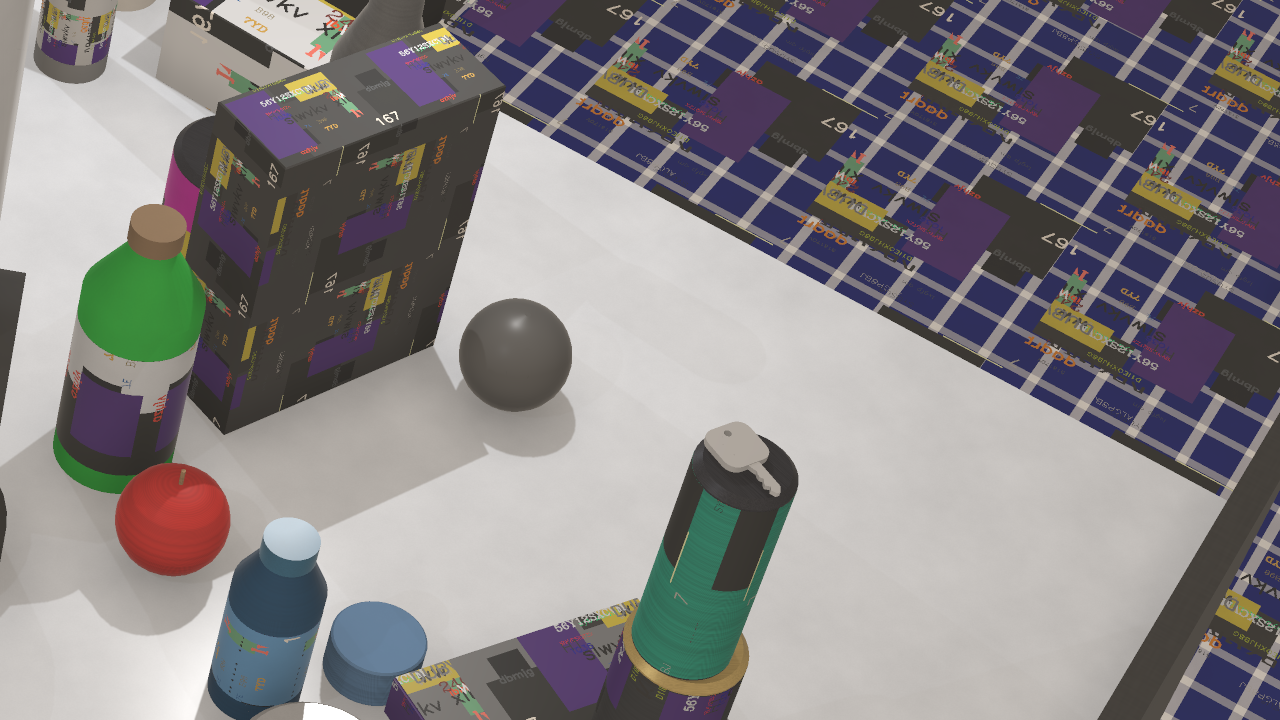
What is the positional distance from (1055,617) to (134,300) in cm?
58.0

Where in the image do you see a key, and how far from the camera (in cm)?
(741, 452), 175.4 cm

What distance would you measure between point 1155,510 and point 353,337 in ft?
1.662

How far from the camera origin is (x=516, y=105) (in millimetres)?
3635

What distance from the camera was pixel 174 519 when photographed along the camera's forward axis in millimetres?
1959

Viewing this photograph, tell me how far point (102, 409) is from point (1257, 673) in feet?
5.237

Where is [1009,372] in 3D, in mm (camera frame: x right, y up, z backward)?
(358, -12, -3526)

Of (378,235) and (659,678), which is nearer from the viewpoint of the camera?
(659,678)

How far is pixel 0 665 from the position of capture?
1.925 metres

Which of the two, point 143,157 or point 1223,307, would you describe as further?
point 1223,307

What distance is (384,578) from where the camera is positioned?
6.677 ft

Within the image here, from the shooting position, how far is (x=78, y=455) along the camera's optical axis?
79.47 inches

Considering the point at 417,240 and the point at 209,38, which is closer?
the point at 417,240

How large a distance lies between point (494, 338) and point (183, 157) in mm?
207

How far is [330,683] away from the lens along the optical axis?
1.969 meters

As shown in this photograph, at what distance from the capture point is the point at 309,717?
1.904 metres

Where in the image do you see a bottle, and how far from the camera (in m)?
(269,622), 1.883 m

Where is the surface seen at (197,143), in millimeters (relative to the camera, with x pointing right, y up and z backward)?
(-254, 124, -2090)

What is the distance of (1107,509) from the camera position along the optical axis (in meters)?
2.218
